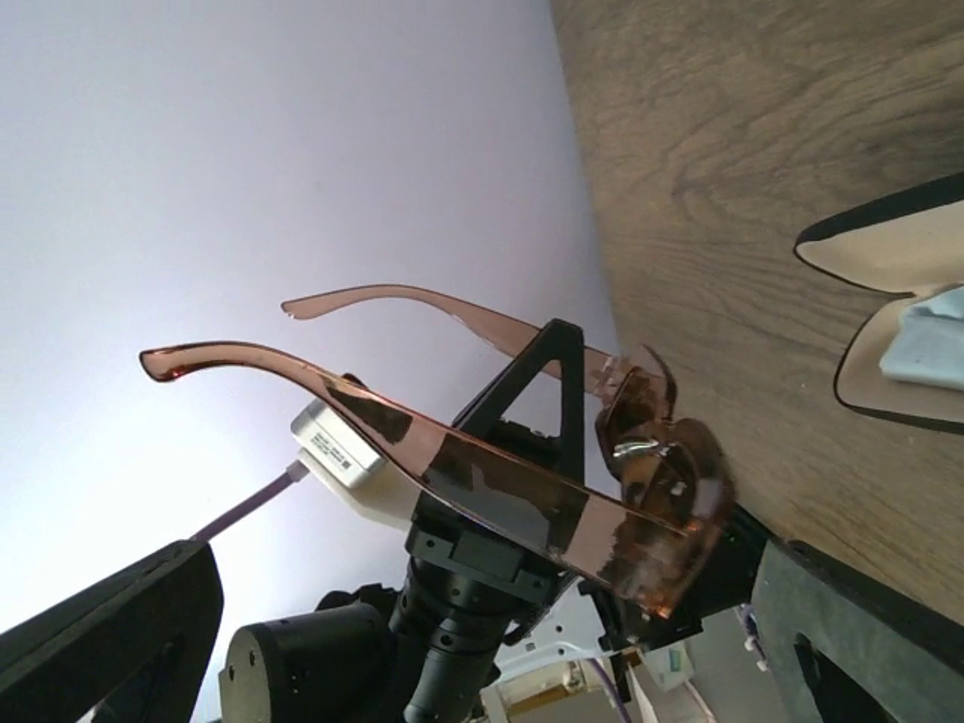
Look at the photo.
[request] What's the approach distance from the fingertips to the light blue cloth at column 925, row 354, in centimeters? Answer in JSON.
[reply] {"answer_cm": 15.7}
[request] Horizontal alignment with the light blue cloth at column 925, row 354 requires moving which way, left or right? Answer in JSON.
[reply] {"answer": "right"}
